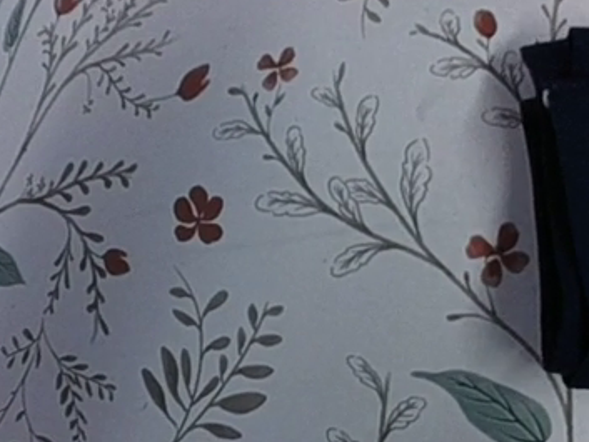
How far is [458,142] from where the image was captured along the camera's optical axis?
13.0 centimetres

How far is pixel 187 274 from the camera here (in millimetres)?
153

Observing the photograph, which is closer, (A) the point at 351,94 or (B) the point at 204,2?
(A) the point at 351,94

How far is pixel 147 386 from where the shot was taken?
155 mm

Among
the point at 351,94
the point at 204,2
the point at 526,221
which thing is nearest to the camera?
the point at 526,221

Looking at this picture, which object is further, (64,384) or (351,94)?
(64,384)

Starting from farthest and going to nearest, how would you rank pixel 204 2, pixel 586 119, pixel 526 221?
pixel 204 2 > pixel 526 221 > pixel 586 119

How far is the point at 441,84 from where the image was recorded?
0.437 ft

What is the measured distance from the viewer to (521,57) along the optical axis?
126 mm

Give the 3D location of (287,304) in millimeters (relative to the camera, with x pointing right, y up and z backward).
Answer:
(-2, -21, -141)

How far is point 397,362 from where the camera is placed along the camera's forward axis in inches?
5.08

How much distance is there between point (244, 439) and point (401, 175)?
79 millimetres

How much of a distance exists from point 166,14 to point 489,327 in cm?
13.2

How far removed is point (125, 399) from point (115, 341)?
0.057ft

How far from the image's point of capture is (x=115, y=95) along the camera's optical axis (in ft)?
0.563

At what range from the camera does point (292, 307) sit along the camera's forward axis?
141mm

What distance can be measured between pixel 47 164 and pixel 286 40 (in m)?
0.091

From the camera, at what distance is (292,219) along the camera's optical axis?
143 mm

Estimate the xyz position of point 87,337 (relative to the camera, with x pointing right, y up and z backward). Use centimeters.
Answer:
(-6.4, -3.5, -16.5)

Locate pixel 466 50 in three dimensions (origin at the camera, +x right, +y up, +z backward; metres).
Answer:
(0.041, 0.043, -0.132)

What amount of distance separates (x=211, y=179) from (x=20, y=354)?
0.093 meters
